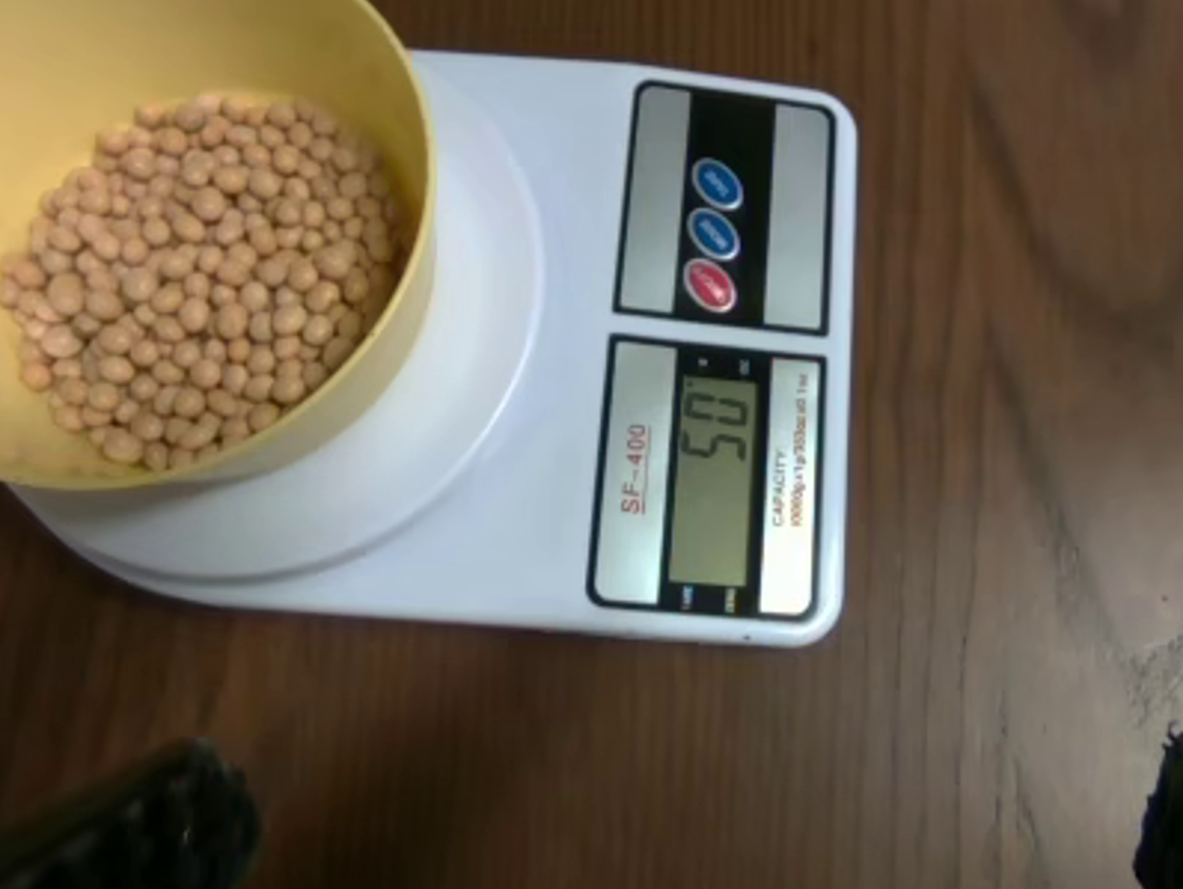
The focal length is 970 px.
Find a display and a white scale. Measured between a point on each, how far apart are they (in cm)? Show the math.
Display: pixel (714, 399), depth ≈ 24.4 cm
White scale: pixel (584, 480), depth ≈ 23.5 cm
Offset in the image plane ≈ 3.8 cm
Depth offset = 24.4 - 23.5 = 0.9 cm
Total distance = √(offset in the image plane² + depth offset²) = √(3.8² + 0.9²) = 3.9 cm
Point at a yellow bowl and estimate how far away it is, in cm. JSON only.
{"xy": [114, 19], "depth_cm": 21.0}
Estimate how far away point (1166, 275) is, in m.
0.27
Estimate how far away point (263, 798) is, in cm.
24.0
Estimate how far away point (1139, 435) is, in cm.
26.2
